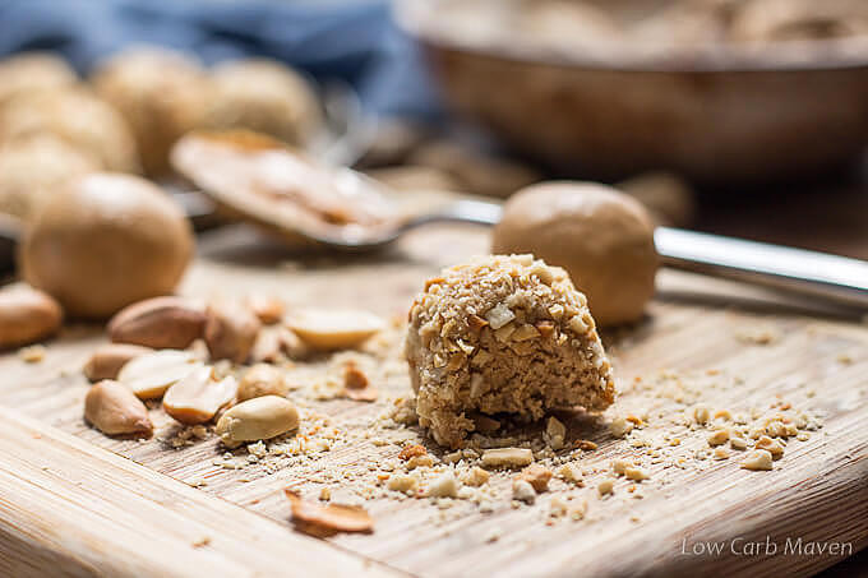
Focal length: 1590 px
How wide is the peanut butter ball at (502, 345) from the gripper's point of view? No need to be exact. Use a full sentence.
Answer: To fit around the peanut butter ball at (502, 345), the fingers should spread 3 centimetres.
